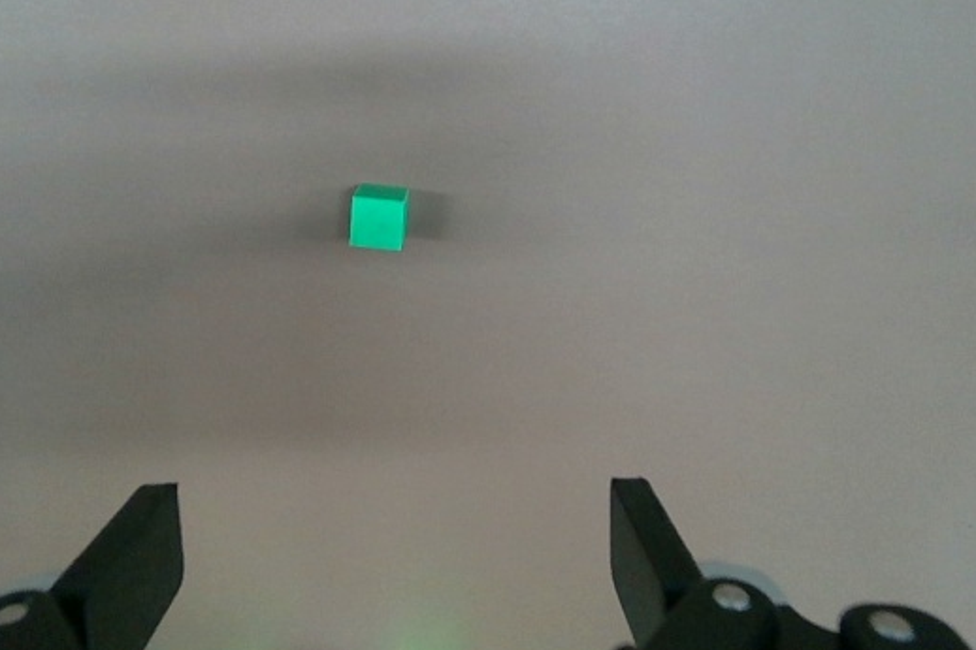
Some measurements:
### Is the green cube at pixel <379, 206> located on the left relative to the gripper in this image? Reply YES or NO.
YES.

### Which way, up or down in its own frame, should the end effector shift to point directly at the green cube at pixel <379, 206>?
Up.

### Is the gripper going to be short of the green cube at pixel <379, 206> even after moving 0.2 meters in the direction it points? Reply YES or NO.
YES.

